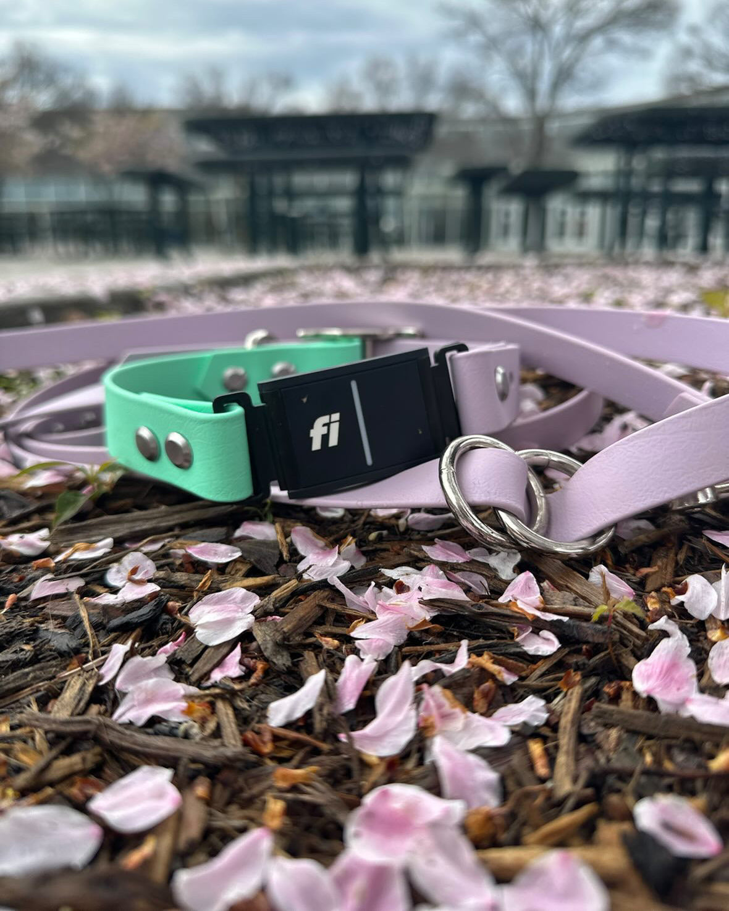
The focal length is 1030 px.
the fallen flower petal @ (397, 822) or pixel (522, 636) nearer camera: the fallen flower petal @ (397, 822)
depth at pixel (319, 461): 23.2cm
measured distance pixel (522, 636) to the fallen flower petal @ (397, 822): 5.3cm
